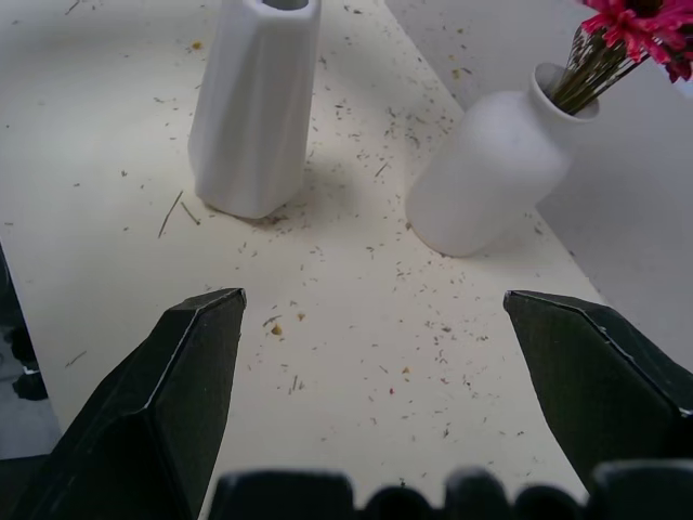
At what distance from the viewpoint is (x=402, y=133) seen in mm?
401

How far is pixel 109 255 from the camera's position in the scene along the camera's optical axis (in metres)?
0.260

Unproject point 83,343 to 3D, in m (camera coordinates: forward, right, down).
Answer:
(0.234, -0.143, 0.047)

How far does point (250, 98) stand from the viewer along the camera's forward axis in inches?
8.47

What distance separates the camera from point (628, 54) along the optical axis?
7.84 inches

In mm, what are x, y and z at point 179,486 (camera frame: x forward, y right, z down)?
(64, -25, 35)

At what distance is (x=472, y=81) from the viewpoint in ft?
1.574

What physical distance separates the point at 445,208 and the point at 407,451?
164 mm

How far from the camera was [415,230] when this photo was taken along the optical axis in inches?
13.34

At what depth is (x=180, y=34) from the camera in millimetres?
360

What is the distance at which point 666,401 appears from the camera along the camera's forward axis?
2.39 inches

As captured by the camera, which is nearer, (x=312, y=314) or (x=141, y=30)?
(x=312, y=314)

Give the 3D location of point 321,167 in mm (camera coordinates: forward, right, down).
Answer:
(349, -17, -75)

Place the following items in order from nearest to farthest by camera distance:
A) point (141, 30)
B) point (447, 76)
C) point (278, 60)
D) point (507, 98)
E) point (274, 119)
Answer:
1. point (278, 60)
2. point (274, 119)
3. point (507, 98)
4. point (141, 30)
5. point (447, 76)

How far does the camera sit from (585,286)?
39.6 centimetres

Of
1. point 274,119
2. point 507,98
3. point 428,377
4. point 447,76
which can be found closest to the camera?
point 274,119

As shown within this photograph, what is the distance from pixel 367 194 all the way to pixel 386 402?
6.50 inches

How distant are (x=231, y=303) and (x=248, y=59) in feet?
0.486

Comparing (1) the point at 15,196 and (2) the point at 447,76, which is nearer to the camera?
(1) the point at 15,196

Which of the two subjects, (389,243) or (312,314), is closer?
(312,314)

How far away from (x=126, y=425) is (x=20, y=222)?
0.839 ft

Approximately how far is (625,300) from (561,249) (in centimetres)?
7.9

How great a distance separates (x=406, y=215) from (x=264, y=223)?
115 mm
